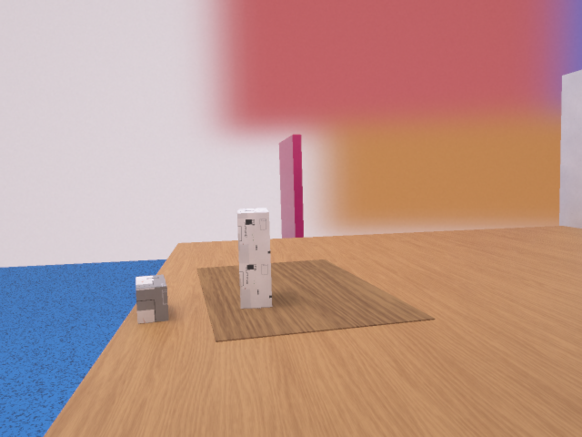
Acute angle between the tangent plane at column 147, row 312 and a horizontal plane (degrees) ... 90
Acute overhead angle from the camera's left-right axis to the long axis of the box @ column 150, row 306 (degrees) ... 73
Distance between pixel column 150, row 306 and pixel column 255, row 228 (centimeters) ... 16
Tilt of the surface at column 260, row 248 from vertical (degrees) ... 0
